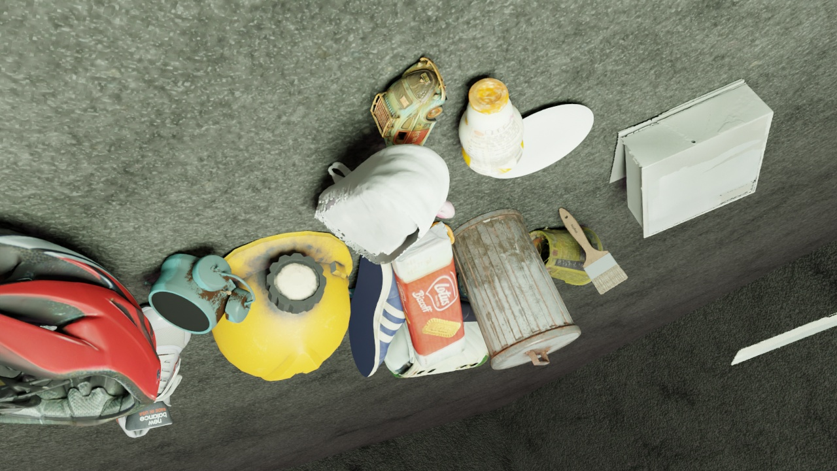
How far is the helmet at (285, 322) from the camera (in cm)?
77.1
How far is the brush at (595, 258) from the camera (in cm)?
89.3
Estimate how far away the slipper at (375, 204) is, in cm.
57.2
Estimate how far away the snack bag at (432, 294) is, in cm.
79.8
